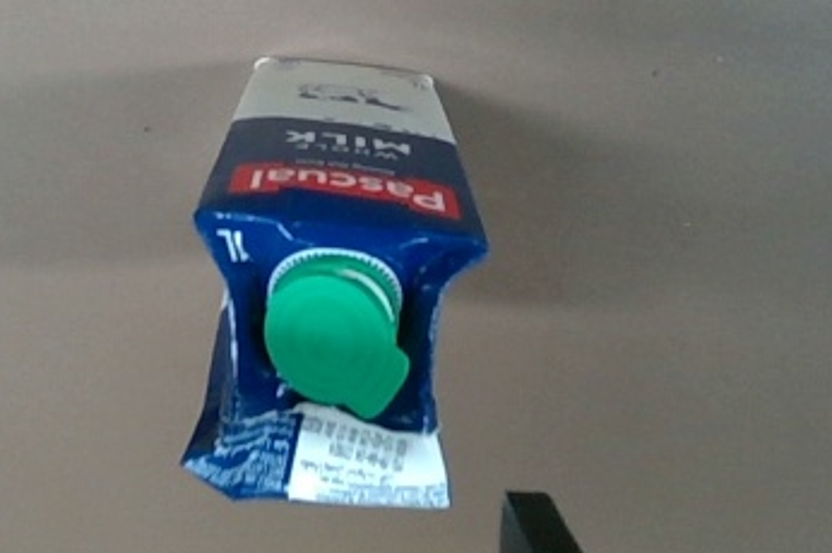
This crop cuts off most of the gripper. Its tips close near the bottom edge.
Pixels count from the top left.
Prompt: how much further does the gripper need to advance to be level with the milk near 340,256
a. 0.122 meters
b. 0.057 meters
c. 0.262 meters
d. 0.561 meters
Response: b

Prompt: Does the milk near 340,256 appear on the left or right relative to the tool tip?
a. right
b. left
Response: a

